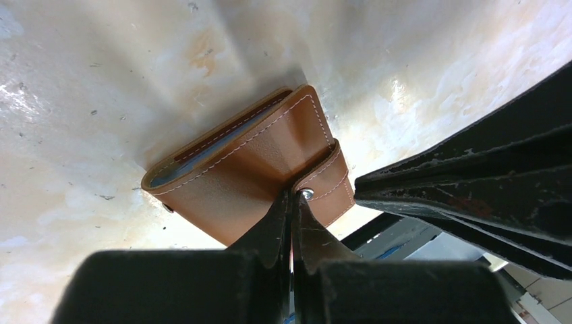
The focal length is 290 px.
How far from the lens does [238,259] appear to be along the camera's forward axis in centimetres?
3.3

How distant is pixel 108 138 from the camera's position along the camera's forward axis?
10.4cm

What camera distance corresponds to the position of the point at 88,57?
0.280ft

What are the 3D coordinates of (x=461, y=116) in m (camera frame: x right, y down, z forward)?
(0.127, -0.034, 0.216)

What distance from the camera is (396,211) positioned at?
4.97 inches

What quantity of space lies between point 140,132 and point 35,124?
30mm

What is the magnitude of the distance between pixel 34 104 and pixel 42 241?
0.214ft

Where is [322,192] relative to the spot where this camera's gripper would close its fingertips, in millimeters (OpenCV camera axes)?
(16, -4, 4)

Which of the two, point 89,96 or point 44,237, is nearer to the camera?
point 89,96

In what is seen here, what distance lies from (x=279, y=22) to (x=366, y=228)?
0.724ft

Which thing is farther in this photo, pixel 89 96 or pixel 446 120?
pixel 446 120

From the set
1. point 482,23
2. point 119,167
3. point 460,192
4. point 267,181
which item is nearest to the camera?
point 460,192

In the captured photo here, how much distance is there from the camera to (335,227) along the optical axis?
239 mm

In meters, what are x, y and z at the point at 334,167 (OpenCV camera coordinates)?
(0.022, 0.003, 0.146)

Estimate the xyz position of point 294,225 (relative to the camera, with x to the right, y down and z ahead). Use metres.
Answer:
(0.001, 0.021, 0.098)

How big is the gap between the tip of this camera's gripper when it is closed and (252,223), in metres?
0.023

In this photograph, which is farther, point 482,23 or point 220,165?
point 482,23

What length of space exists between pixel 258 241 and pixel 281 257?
0.050 ft

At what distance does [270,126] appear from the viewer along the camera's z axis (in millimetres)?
117

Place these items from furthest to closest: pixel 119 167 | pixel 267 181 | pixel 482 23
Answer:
1. pixel 482 23
2. pixel 267 181
3. pixel 119 167

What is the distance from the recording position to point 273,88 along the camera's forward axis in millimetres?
123

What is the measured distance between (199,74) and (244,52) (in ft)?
0.059

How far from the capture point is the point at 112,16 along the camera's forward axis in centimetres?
8.2

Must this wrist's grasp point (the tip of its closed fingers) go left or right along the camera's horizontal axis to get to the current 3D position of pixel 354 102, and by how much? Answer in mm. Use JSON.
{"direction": "right", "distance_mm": 33}

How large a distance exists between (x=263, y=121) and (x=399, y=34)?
0.258ft

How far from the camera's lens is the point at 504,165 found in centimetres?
7.9

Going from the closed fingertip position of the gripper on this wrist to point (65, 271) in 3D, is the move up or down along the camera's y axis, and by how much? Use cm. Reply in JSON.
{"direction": "down", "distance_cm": 3.2}
